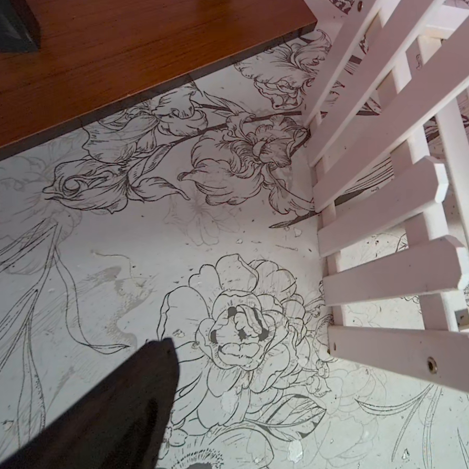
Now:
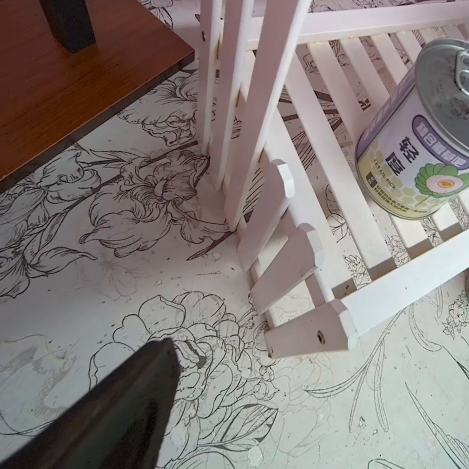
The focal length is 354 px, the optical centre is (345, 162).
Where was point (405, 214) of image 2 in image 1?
out of view
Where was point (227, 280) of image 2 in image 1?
[302, 260]
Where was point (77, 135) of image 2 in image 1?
[196, 75]
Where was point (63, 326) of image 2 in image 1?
[148, 256]
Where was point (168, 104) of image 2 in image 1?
[281, 67]
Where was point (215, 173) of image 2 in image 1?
[316, 148]
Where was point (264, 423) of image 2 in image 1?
[310, 419]
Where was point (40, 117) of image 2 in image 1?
[170, 48]
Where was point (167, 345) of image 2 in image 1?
on the gripper
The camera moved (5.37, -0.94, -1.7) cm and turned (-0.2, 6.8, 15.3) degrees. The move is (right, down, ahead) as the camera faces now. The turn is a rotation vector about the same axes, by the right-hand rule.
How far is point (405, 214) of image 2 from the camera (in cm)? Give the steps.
Same point in image 1: out of view, so can't triangulate
Estimated depth ≈ 23.2 cm
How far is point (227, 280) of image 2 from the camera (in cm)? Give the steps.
Same point in image 1: (302, 260)
Lens distortion: small, but non-square pixels can throw off triangulation
Estimated depth ≈ 30.5 cm
